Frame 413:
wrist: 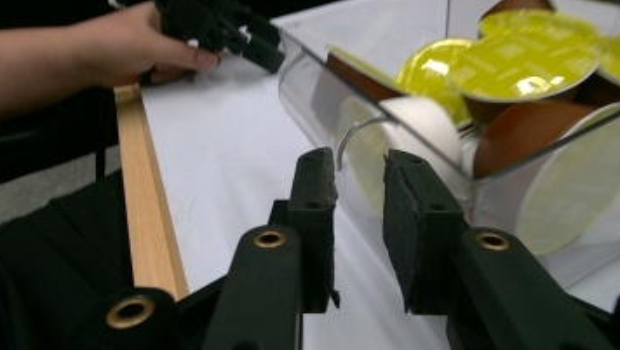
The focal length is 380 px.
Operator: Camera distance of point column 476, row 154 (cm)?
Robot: 13.2 centimetres
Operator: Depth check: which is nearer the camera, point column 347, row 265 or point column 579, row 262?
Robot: point column 579, row 262
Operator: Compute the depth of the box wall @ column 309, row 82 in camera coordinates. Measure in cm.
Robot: 14.8 centimetres
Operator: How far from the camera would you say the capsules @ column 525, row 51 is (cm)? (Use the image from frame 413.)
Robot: 14.5 centimetres
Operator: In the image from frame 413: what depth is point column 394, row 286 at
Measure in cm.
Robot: 17.9 centimetres
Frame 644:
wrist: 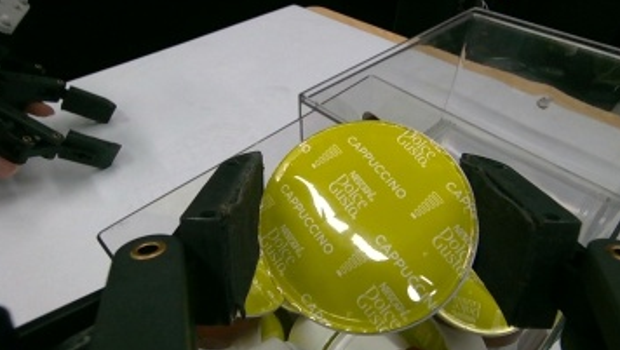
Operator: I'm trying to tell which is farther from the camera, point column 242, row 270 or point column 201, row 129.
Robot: point column 201, row 129
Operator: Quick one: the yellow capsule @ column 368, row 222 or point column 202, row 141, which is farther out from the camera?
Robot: point column 202, row 141
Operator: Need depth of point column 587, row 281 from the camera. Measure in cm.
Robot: 6.1 centimetres
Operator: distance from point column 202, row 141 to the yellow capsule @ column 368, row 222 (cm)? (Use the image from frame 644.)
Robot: 29.3 centimetres
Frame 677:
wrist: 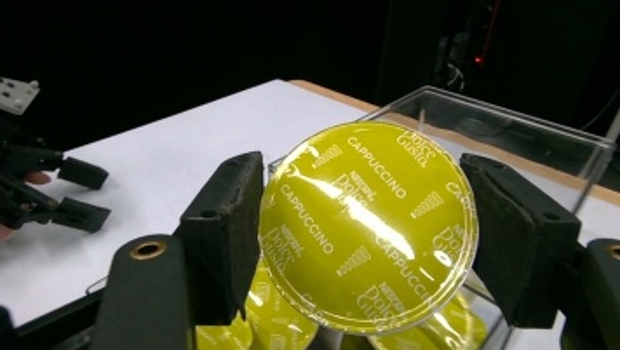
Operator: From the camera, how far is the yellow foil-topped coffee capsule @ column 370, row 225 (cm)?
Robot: 8.3 centimetres
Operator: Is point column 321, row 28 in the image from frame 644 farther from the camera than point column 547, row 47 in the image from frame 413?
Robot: yes
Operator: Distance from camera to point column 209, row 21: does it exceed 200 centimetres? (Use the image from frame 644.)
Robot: no
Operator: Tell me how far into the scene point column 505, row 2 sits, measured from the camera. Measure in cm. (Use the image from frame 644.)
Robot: 168.8 centimetres
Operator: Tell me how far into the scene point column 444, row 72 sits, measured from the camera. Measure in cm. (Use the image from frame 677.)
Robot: 175.3 centimetres
